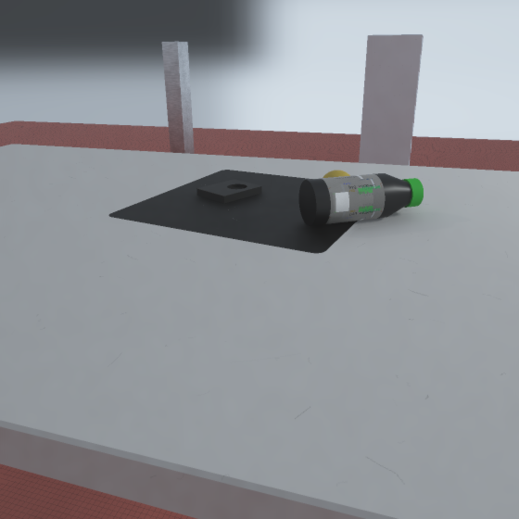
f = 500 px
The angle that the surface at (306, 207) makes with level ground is 90 degrees.
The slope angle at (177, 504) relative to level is 90 degrees.
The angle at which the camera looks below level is 23 degrees.
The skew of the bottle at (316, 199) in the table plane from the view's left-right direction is 17 degrees.
